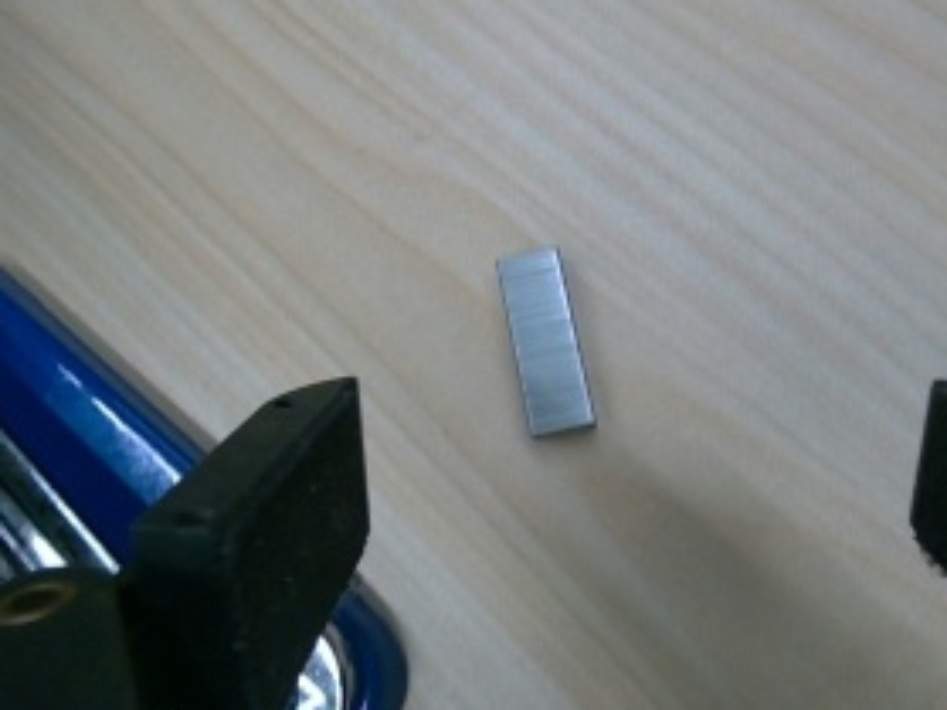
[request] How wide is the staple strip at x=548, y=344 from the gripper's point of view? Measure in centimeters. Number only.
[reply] 1.2
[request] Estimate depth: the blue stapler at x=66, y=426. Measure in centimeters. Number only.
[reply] 14.2
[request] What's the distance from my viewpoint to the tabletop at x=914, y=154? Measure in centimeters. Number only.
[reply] 15.4
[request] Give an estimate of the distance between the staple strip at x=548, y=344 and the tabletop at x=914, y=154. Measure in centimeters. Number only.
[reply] 8.7
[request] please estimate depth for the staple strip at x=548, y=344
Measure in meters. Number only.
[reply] 0.143
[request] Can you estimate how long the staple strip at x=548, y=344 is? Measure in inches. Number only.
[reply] 1.4
